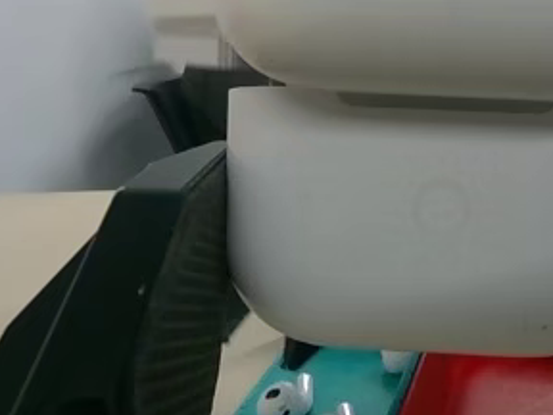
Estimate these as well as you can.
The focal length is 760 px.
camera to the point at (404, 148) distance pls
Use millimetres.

83

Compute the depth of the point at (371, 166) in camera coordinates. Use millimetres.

84

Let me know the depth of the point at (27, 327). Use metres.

0.070

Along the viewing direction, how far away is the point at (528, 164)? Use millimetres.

80

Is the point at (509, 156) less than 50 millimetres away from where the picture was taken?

No

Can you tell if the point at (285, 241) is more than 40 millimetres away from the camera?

Yes

